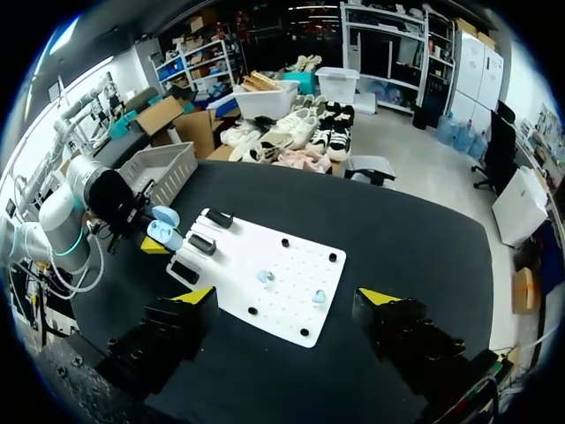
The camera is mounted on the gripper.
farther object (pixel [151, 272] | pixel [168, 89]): Pixel [168, 89].
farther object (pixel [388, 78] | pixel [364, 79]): Pixel [364, 79].
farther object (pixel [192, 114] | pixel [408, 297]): Pixel [192, 114].
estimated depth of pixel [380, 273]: 0.9 feet.
